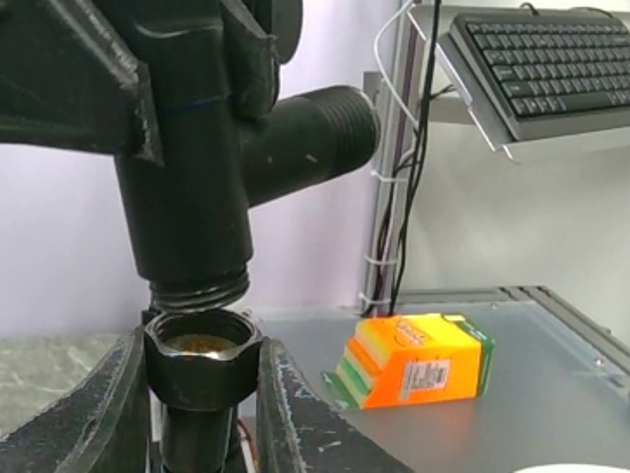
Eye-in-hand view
The camera sees the spot at pixel (0,319) at a depth of 80.2 cm.
The distance between the lens and the spot at pixel (158,267) is 12.6 cm.
From where the picture was taken, the spot at pixel (336,451) is about 8.6 cm away.
Ranking the spot at pixel (549,302) and the spot at pixel (317,70) by depth, the farther comes out as the spot at pixel (549,302).
The spot at pixel (355,317) lies at roughly 88.4 cm from the camera.
Seen from the camera, the spot at pixel (89,73) lies at a depth of 10.7 cm.
